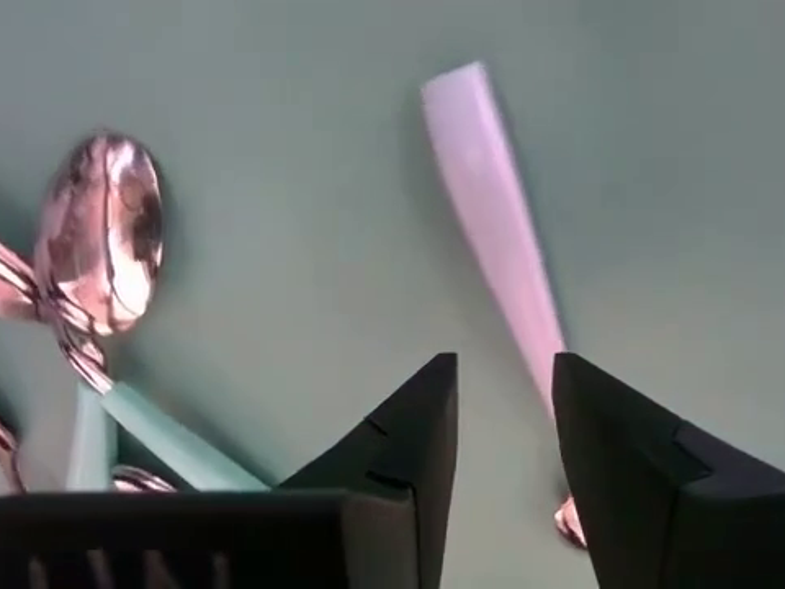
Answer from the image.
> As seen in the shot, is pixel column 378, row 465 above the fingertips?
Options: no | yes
no
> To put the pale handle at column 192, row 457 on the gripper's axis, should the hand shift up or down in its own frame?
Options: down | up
down
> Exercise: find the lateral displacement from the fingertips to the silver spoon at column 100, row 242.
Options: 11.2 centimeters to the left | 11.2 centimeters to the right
11.2 centimeters to the left
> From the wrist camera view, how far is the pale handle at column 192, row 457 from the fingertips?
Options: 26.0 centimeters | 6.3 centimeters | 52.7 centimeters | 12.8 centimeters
12.8 centimeters
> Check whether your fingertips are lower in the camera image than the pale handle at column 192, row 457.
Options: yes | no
no
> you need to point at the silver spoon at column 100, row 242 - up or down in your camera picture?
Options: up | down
up
